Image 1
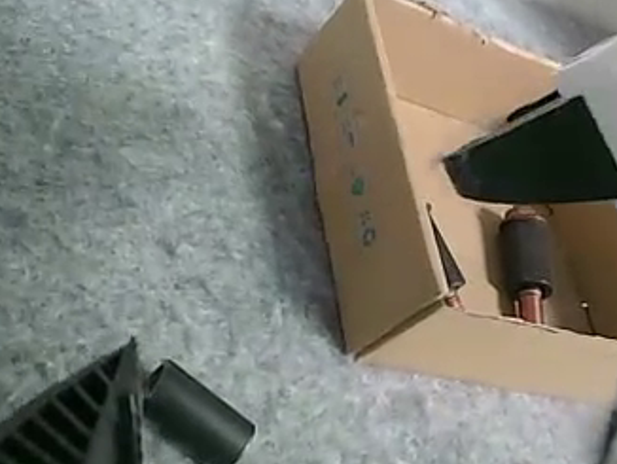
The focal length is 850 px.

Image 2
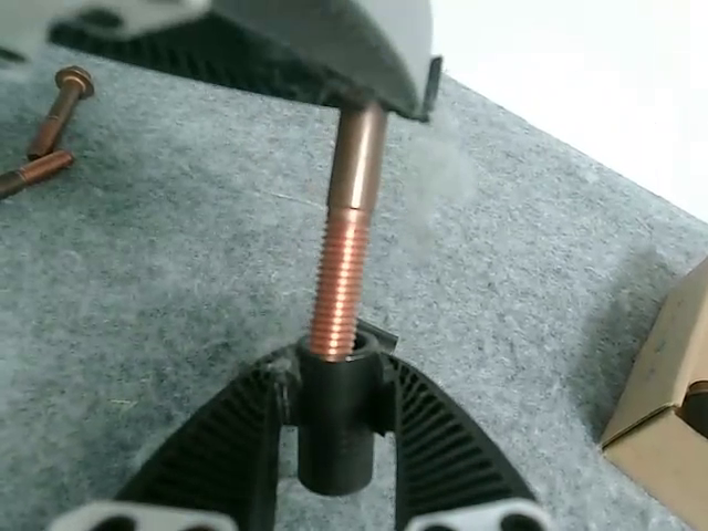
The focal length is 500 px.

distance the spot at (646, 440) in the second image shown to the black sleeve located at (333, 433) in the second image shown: 17 centimetres.
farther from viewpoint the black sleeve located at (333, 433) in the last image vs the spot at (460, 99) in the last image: The spot at (460, 99) in the last image.
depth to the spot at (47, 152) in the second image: 27 centimetres.
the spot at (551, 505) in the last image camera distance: 22 centimetres.
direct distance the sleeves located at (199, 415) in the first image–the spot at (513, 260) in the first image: 19 centimetres.
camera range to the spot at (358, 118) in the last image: 10 centimetres.
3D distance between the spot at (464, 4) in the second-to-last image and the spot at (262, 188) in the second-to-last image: 25 centimetres.
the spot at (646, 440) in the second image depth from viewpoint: 22 centimetres.
